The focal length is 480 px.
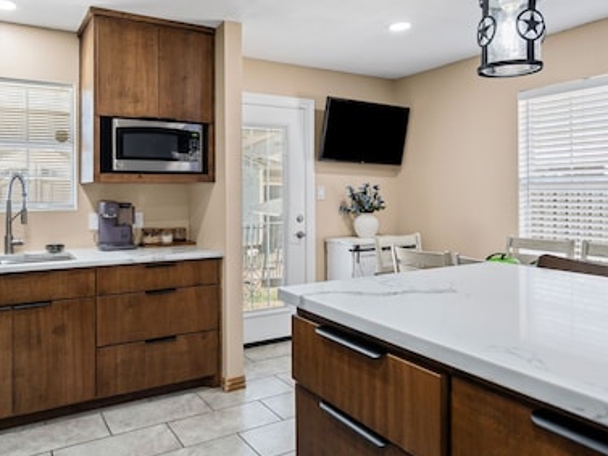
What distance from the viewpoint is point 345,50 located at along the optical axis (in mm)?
3938

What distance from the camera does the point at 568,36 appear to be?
11.7ft

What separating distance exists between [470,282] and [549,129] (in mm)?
2549

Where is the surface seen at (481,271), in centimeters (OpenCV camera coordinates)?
(67, 16, 197)

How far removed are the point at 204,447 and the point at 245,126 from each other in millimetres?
2472

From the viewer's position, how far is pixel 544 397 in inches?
34.4

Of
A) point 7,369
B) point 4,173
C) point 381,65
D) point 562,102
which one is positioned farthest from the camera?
point 381,65

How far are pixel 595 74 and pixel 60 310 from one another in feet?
12.3

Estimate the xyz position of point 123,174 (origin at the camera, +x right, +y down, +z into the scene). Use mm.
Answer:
(-1181, -349, 3013)

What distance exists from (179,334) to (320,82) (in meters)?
2.64

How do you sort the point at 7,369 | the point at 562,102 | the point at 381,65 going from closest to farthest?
the point at 7,369
the point at 562,102
the point at 381,65

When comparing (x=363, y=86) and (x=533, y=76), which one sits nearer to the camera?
(x=533, y=76)

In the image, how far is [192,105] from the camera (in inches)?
126

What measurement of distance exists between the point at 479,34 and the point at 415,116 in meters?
3.15

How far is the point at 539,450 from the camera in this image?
2.97ft

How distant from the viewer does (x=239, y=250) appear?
3.21 metres

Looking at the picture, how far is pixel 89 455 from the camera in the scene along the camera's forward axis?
2.39 meters

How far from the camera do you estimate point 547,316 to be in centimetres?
129

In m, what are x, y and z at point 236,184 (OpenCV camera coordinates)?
(-0.46, -0.30, 3.18)

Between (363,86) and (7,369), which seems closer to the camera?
(7,369)

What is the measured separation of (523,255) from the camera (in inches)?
147

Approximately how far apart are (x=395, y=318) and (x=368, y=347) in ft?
0.32

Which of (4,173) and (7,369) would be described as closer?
(7,369)
